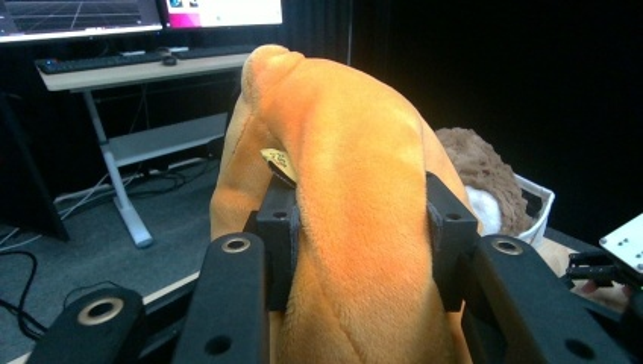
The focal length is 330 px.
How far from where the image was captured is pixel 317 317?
0.238 ft

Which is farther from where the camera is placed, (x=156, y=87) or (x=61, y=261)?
(x=156, y=87)

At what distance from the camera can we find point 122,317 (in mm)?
56

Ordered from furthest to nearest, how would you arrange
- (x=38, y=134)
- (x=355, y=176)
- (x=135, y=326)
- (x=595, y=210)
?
(x=38, y=134)
(x=595, y=210)
(x=355, y=176)
(x=135, y=326)

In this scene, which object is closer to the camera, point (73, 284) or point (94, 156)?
point (73, 284)

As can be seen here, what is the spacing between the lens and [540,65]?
1.15m

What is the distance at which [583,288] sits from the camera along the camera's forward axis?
45.5cm

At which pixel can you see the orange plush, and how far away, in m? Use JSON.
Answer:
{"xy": [341, 190], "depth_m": 0.082}

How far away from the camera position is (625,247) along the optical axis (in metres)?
0.37

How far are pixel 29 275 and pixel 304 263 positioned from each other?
176.8cm

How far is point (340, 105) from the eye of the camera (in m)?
0.10

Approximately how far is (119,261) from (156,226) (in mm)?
248

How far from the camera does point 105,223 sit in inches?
64.21

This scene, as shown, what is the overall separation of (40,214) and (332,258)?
5.381 feet

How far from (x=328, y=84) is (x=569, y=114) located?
137.4 cm

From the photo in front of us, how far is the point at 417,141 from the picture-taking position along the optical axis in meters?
0.09

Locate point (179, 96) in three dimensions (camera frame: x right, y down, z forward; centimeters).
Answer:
(-79.4, -48.4, 183.7)

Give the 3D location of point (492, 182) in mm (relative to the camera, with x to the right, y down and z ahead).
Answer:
(141, 0, 272)
